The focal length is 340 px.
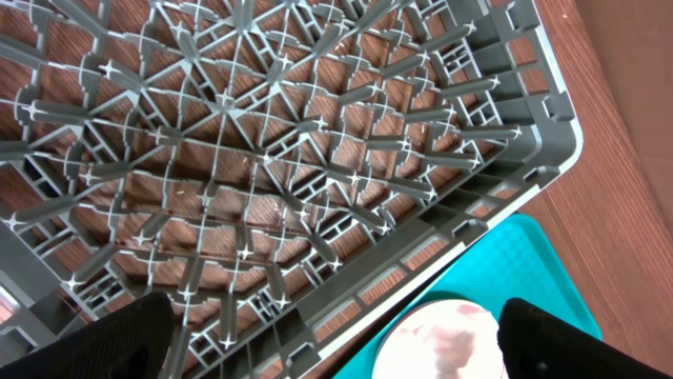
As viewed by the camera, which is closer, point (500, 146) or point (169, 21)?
point (169, 21)

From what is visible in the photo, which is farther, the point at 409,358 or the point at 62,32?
the point at 409,358

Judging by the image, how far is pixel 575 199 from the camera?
48.1 cm

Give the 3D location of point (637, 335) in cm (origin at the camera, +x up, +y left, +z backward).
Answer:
(-23.8, -49.5, -55.7)

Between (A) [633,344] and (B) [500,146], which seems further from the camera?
(A) [633,344]

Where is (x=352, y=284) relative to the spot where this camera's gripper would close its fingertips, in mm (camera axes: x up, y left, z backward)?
(-59, -16, -242)

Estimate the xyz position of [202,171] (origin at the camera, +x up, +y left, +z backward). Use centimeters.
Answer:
(1.8, 12.9, -32.6)

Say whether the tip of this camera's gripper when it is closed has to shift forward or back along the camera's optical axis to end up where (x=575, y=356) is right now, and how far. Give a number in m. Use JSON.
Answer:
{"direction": "back", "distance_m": 0.029}

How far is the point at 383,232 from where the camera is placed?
34.7 cm

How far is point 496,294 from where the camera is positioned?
45.7cm

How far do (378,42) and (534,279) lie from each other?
0.382m

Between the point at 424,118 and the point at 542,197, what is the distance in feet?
0.758

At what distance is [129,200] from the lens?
0.313 meters

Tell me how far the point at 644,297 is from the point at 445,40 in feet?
1.800

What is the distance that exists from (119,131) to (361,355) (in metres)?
0.345

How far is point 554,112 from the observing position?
1.109ft

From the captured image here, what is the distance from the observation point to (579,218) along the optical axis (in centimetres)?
48.8

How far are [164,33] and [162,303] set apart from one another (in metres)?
0.290

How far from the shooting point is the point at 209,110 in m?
0.319

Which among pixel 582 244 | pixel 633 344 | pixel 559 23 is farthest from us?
pixel 633 344

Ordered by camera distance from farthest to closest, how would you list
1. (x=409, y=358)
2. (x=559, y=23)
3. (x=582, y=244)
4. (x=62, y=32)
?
1. (x=582, y=244)
2. (x=559, y=23)
3. (x=409, y=358)
4. (x=62, y=32)

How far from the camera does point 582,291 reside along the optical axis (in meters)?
0.508

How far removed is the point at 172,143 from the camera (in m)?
0.303

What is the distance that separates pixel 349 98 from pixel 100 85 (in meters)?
0.221

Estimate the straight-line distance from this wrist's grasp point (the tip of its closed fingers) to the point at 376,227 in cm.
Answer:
24.7

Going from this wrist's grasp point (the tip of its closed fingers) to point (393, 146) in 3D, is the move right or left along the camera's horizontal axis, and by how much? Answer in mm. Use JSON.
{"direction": "right", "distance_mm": 57}

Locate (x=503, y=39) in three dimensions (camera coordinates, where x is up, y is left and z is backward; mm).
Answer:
(149, -164, -335)
